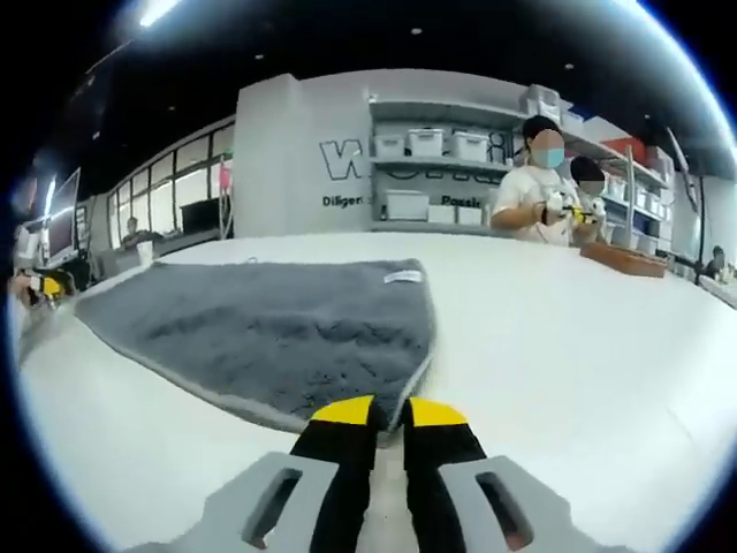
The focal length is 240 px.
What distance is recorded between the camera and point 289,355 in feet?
0.557

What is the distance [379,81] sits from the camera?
203.3cm

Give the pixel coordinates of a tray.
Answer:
(628, 259)

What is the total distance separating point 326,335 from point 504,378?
14.2 centimetres

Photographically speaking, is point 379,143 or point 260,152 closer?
point 379,143

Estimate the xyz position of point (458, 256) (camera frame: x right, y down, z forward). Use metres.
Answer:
(0.177, -0.072, 0.544)

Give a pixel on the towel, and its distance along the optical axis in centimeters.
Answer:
(265, 328), 20.1 centimeters

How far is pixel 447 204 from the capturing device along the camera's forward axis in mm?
2463

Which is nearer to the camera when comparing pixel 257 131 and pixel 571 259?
pixel 571 259

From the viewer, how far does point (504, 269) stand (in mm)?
440

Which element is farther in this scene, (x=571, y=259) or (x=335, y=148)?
(x=335, y=148)

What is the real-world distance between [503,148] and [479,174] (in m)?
0.476

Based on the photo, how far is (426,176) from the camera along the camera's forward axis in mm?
2377

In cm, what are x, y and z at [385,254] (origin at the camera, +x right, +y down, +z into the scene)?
(0.6, -7.7, 56.0)

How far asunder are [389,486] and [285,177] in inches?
115.65

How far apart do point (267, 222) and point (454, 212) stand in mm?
2069

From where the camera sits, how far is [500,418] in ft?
0.381

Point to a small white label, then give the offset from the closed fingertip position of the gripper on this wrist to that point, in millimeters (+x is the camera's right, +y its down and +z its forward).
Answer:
(403, 277), offset (17, -69, 203)

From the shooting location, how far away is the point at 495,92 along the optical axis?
193.7 centimetres

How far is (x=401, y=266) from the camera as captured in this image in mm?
370
